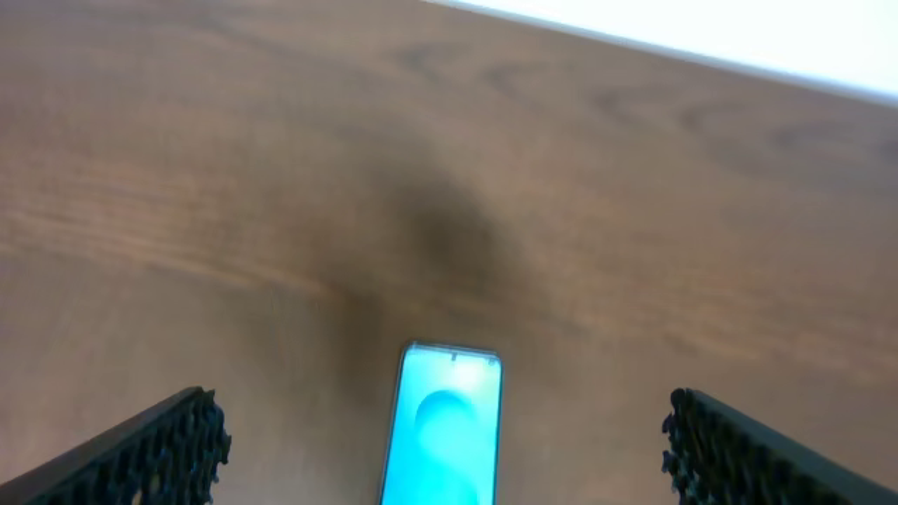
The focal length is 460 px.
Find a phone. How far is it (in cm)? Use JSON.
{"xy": [446, 407], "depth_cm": 29.2}
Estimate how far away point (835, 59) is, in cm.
50.5
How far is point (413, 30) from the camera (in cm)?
45.0
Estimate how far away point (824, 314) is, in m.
0.381
